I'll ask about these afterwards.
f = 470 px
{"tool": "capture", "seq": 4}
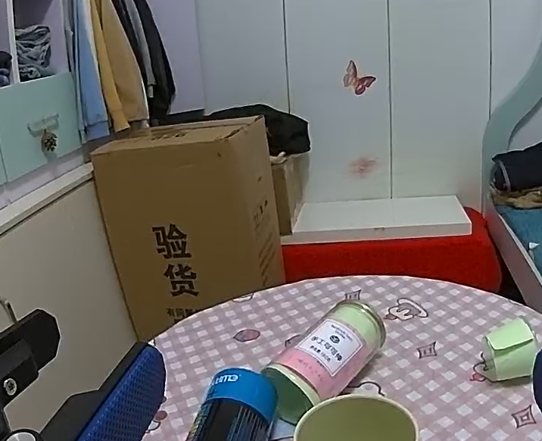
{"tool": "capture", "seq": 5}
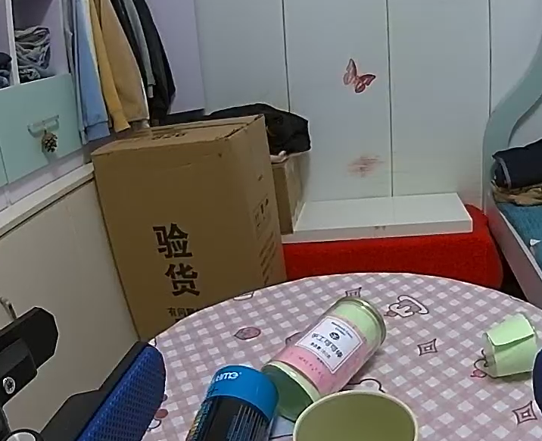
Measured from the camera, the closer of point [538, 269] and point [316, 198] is point [538, 269].
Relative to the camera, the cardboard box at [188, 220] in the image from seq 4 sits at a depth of 1.25 m.
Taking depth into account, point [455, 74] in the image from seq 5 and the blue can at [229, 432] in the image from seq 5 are 1.65 m apart.
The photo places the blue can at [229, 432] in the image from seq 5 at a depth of 0.34 m.
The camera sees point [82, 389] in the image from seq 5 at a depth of 1.16 m.
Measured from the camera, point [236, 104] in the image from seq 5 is 1.85 m away.
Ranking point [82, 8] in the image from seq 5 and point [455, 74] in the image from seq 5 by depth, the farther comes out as point [455, 74] in the image from seq 5.
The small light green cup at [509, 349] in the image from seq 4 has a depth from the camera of 0.39 m.
